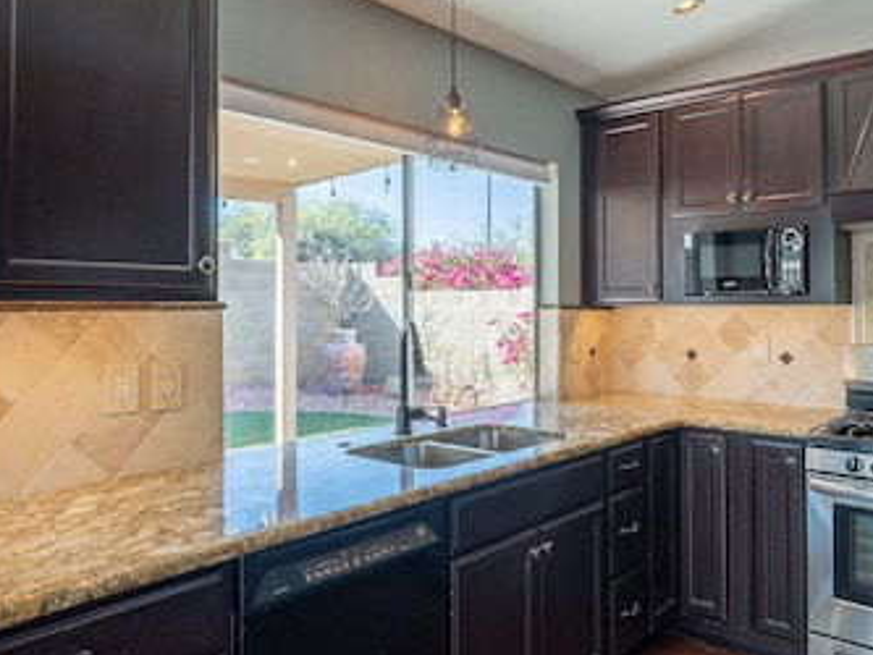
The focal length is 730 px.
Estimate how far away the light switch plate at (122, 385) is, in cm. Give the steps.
Opposite edges: (122, 363), (122, 415)
Real span: about 14.5 cm
Span in the image = 415 - 363 = 52 px
Distance from the camera = focal length * real span / span in the image = 730 * 14.5 / 52 = 203.6 cm
